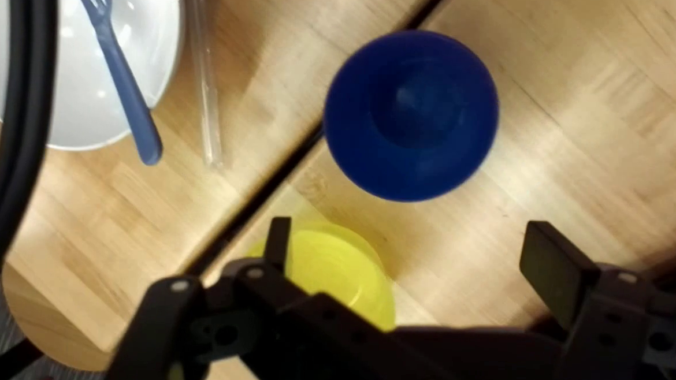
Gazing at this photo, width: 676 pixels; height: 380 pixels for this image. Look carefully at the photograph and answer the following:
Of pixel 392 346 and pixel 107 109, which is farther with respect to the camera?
pixel 107 109

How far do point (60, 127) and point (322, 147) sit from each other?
17.9cm

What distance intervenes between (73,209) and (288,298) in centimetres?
37.0

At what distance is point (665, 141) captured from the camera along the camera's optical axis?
0.264 m

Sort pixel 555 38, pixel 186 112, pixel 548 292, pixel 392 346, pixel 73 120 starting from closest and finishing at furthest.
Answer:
1. pixel 392 346
2. pixel 548 292
3. pixel 555 38
4. pixel 73 120
5. pixel 186 112

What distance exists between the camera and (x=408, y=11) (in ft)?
0.907

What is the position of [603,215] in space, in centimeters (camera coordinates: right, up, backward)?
(17.6, -1.7, -28.3)

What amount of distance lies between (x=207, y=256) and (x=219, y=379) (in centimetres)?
12.4

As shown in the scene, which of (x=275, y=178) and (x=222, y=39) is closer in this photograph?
(x=222, y=39)

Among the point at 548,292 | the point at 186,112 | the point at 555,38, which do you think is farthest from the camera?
the point at 186,112

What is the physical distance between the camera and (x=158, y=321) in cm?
9.3

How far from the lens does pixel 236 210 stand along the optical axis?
0.347 metres

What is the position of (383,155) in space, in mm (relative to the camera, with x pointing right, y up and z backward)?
(23, 18, -214)

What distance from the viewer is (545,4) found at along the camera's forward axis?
0.259 m

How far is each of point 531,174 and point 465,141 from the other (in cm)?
10.9

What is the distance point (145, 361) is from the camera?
8.2 cm

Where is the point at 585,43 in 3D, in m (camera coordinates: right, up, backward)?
(0.150, 0.089, -0.260)

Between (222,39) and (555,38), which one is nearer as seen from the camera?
(555,38)

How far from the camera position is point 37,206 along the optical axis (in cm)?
39.8

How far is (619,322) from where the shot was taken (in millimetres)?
91

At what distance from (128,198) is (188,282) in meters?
0.299

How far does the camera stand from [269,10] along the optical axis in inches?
11.65

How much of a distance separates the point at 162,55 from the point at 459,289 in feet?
0.866
